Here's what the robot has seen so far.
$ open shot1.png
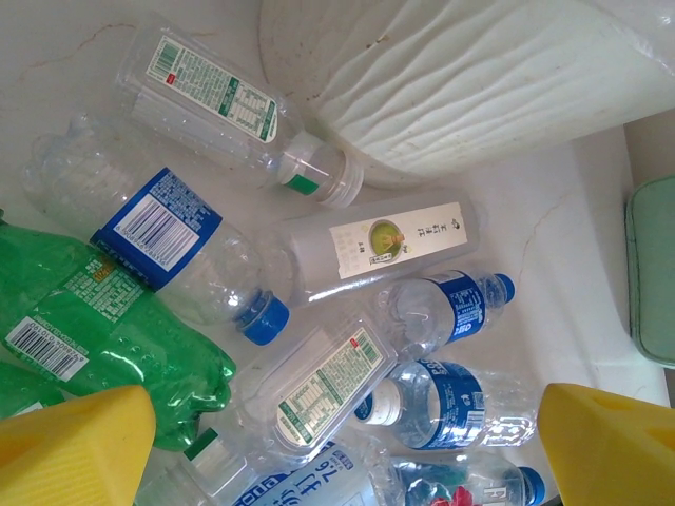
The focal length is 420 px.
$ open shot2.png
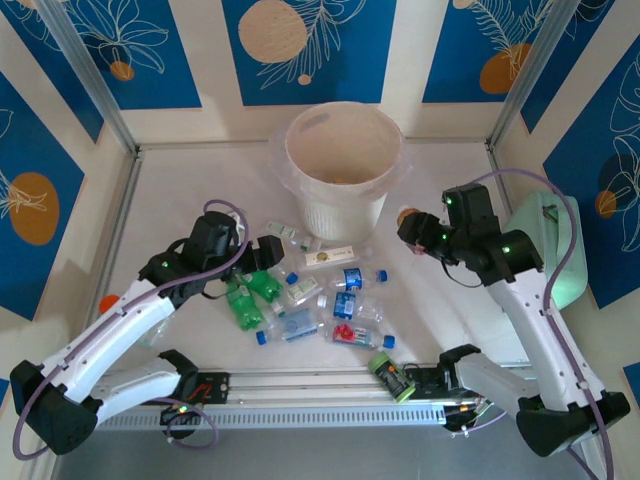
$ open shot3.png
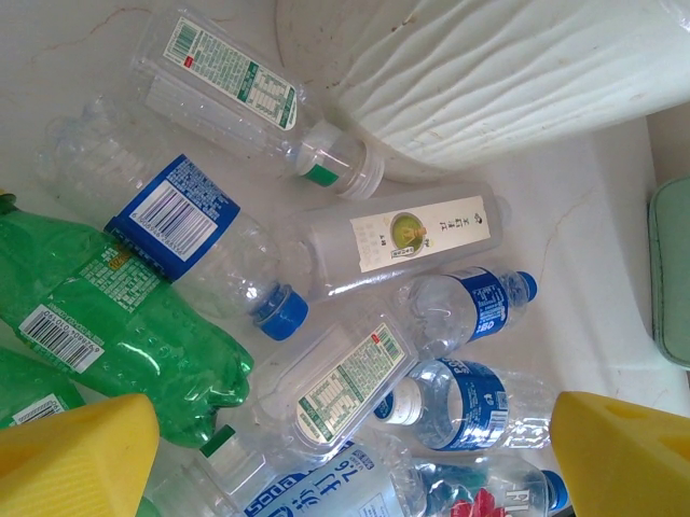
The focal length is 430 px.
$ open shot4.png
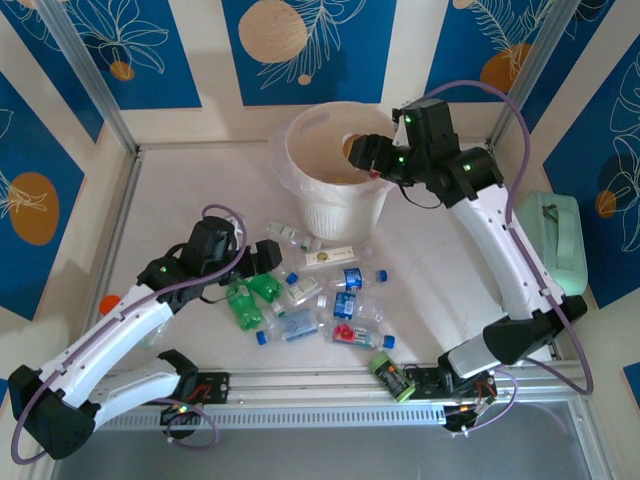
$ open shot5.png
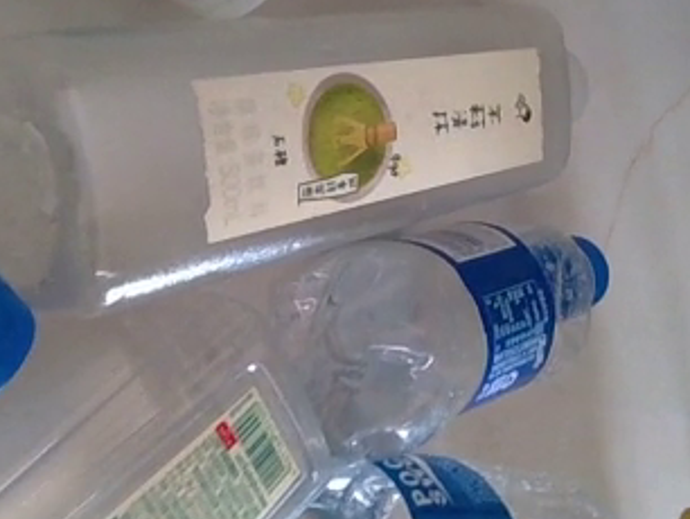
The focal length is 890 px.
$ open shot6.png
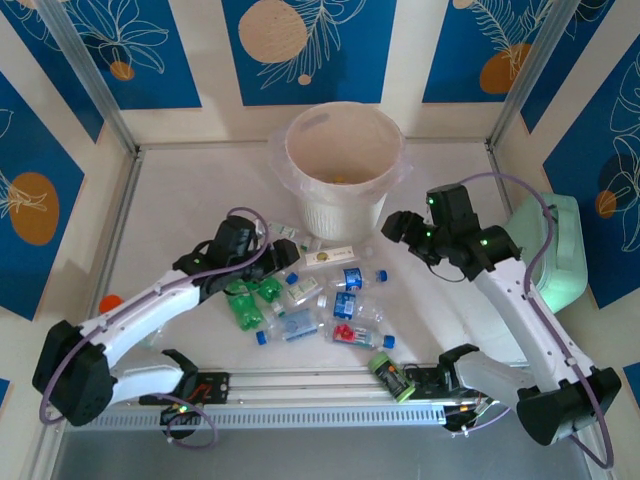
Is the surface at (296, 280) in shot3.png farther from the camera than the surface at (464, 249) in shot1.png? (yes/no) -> no
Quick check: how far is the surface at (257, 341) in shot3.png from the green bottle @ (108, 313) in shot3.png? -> ~4.3 inches
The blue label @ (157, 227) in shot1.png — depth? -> ~8.1 inches
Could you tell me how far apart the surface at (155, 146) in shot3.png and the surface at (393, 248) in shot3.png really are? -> ~5.7 inches
